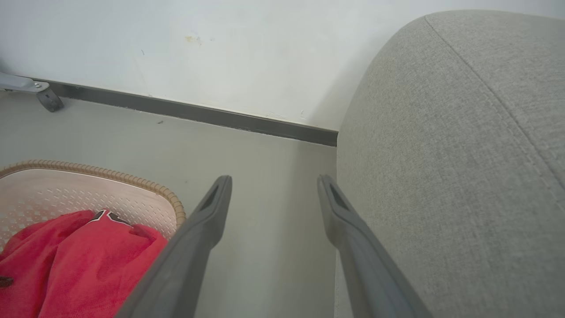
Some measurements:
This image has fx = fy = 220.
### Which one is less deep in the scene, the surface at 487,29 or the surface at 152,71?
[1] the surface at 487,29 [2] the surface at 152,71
[1]

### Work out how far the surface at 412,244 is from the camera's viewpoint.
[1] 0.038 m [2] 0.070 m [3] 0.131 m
[3]

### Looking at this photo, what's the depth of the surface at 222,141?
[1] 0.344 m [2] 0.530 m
[2]

